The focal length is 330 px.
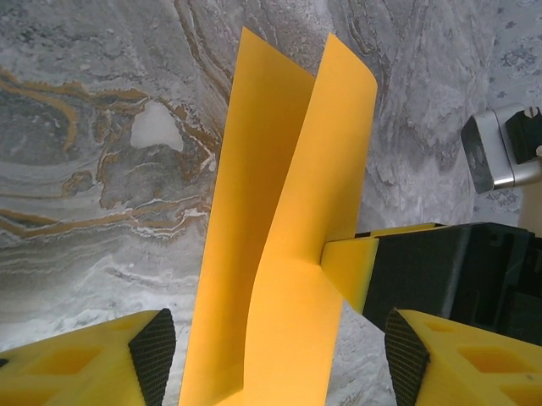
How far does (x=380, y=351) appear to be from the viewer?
32.1cm

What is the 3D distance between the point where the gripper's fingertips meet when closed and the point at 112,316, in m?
0.066

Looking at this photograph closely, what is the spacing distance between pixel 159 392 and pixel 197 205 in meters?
0.074

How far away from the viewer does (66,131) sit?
10.2 cm

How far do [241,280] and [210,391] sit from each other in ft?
0.179

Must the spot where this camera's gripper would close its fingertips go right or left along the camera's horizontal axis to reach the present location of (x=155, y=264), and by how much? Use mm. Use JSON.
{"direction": "left", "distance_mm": 48}

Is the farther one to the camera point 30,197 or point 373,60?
point 373,60

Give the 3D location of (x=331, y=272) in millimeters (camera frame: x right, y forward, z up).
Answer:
(29, 171, -36)

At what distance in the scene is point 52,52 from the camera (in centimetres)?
9.6

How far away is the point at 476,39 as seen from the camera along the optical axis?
1.473 feet

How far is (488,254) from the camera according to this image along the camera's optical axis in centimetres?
12.7

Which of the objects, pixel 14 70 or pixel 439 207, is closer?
pixel 14 70

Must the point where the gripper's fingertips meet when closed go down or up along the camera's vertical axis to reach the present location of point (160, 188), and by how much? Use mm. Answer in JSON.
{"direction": "up", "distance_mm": 41}

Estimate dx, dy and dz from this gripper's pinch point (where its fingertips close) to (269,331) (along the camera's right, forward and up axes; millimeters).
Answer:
(-4, 69, -28)

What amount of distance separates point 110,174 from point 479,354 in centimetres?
11.7

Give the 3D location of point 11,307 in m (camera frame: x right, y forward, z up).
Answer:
(-0.077, 0.096, -0.031)

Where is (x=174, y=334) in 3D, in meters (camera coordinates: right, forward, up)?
(-0.029, 0.096, -0.038)

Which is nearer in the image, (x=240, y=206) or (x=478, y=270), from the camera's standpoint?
(x=478, y=270)

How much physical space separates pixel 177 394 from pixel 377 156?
21.0cm

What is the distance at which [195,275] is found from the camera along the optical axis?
0.476 ft

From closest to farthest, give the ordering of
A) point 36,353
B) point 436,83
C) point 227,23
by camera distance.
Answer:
point 36,353
point 227,23
point 436,83

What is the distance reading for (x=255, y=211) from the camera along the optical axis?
164mm

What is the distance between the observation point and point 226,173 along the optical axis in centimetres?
15.0

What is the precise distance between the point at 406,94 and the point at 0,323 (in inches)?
12.11

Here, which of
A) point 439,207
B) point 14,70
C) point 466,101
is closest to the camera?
point 14,70

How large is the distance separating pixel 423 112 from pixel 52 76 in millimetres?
320

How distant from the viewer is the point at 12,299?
9.6 centimetres
